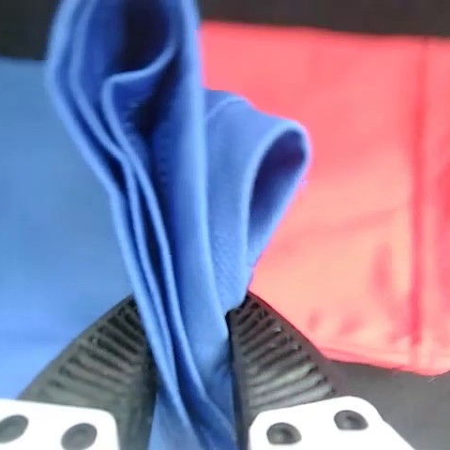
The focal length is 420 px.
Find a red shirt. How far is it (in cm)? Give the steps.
Location: (371, 207)
Edges: (339, 359), (361, 36)
Apparent size = sqrt((361 - 339)^2 + (359 - 36)^2) = 324 px
Physical size: about 16.1 cm
Distance = focal length * physical size / apparent size = 420 * 16.1 / 324 = 20.9 cm
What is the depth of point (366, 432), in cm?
7.5
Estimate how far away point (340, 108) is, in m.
0.215
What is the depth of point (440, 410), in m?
0.205
